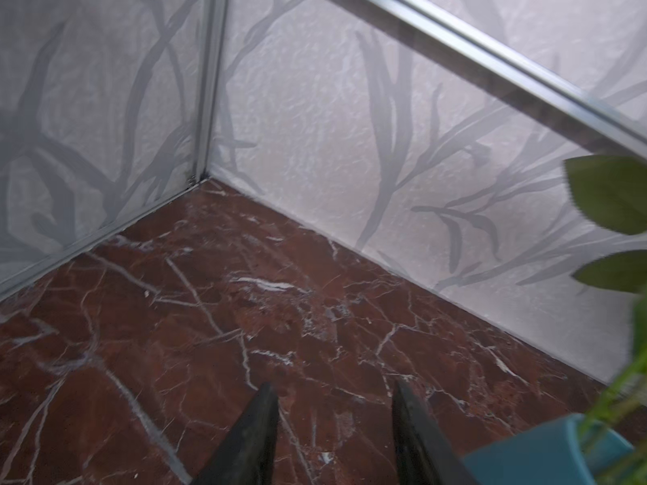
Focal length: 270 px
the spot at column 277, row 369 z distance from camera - 342 millimetres.
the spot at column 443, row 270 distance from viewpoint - 603 millimetres.
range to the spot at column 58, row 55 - 305 millimetres.
